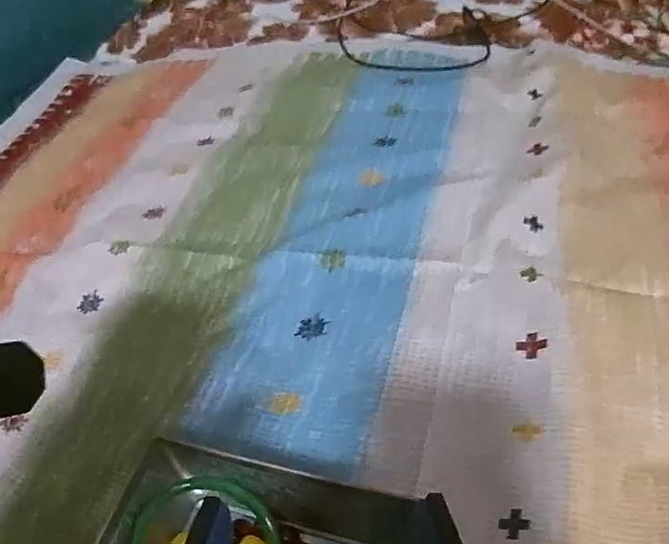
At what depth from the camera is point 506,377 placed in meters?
0.315

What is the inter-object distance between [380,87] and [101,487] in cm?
49.2

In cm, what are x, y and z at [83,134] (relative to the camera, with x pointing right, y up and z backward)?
(-31.5, 18.7, -66.4)

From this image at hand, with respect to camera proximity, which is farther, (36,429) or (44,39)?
(44,39)

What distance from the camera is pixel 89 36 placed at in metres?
0.865

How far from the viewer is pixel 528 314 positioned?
1.134 ft

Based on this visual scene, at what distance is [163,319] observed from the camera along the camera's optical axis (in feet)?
1.299

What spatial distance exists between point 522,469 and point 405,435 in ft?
0.220

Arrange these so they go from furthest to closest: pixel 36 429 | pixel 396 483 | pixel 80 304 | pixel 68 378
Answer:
pixel 80 304
pixel 68 378
pixel 36 429
pixel 396 483

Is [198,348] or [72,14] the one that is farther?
[72,14]

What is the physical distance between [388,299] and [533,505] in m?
0.167

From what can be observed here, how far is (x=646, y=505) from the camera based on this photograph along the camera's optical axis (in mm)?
244

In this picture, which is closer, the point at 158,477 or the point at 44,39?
the point at 158,477

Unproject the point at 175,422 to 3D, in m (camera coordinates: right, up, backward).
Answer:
(-0.097, -0.089, -0.328)

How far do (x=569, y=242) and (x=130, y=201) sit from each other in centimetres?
38.9

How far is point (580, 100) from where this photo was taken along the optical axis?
1.791 feet

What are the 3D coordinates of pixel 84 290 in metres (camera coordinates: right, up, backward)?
(-0.203, -0.009, -0.433)

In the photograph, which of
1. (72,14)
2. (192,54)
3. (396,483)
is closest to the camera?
(396,483)

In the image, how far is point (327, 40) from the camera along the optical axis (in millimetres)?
740

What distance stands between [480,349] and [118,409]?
23.1cm

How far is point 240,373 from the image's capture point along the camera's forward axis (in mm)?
351

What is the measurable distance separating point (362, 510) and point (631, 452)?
0.156 m

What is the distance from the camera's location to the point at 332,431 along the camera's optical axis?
0.311m
